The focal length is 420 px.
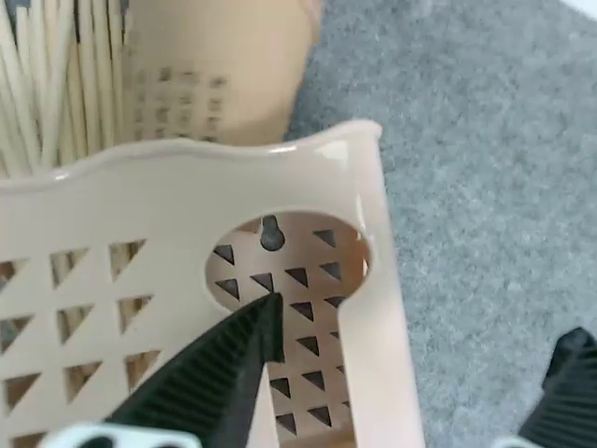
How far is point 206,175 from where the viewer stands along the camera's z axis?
0.128 metres

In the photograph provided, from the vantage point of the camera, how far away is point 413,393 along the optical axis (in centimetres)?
13.0

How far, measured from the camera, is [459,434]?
0.661ft

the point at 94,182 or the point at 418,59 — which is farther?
the point at 418,59

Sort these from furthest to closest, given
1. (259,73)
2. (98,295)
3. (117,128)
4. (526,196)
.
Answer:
(526,196) → (117,128) → (259,73) → (98,295)

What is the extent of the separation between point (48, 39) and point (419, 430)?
224mm

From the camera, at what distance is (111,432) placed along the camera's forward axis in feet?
0.233

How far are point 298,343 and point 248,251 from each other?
0.157 ft

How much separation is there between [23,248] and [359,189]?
100mm

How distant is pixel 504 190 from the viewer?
22.0 cm

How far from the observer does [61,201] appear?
0.121 m

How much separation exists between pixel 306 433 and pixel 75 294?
0.396 ft

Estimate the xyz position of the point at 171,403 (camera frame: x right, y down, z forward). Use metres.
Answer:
(-0.027, 0.035, 0.083)

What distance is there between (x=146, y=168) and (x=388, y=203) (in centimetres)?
12.4

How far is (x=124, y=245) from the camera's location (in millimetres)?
123

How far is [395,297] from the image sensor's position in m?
0.131

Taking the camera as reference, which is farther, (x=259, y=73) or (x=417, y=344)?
(x=417, y=344)

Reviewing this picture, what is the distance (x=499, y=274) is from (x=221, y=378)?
168mm

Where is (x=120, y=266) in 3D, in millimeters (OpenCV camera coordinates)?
(-55, 12, 122)

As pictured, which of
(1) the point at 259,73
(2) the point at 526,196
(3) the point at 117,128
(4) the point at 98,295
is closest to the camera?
(4) the point at 98,295

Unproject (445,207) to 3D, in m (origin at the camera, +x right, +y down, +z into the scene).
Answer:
(0.069, -0.008, 0.215)

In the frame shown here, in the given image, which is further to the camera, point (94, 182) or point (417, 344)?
point (417, 344)

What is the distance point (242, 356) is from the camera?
0.101 m
